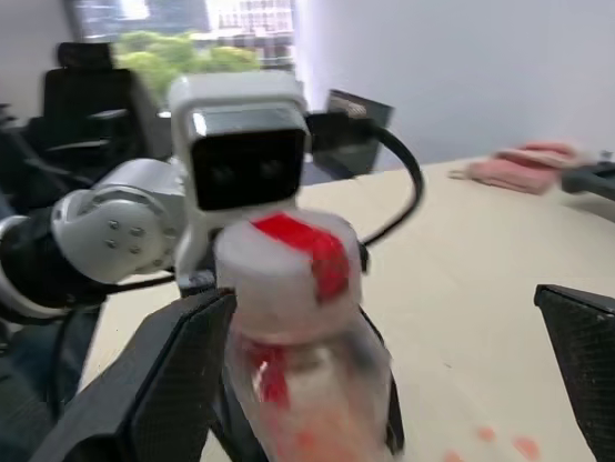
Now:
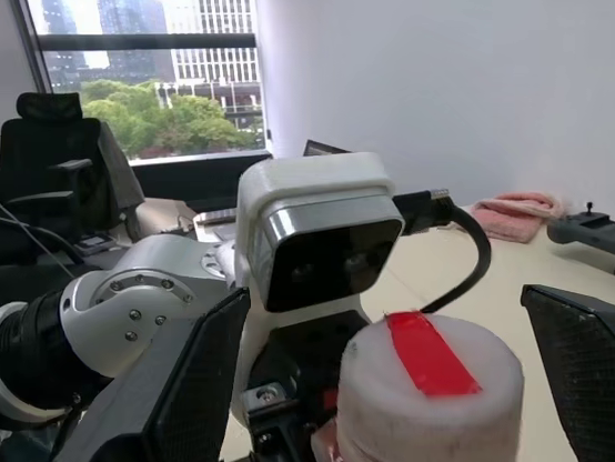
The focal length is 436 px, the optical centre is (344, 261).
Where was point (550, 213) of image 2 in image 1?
[567, 164]
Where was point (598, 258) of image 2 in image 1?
[612, 210]
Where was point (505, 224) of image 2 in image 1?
[520, 175]
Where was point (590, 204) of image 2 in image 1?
[606, 153]
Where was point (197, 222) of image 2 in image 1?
hidden
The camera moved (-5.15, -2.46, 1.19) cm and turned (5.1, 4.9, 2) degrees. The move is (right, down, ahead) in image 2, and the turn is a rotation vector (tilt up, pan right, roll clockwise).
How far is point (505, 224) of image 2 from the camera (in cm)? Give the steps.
Match in image 1: (520, 175)
Lens distortion: small
With the camera's turn undone = (520, 175) rotated by (-5.1, -4.9, -2) degrees = (474, 211)
Parallax in x = 474 - 505 = -31 px
Pixels from centre = 474 - 344 = 130 px
Depth = (focal length × move right - pixels from centre × move ahead) / parallax = (436 × (-5.15) - 130 × 1.19) / (-31) = (-2245.4 - 154.7) / (-31) = -2400.1 / (-31) = 77.4 cm
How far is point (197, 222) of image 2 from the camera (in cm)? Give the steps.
Match in image 1: hidden, so can't triangulate
Estimated depth ≈ 105.7 cm
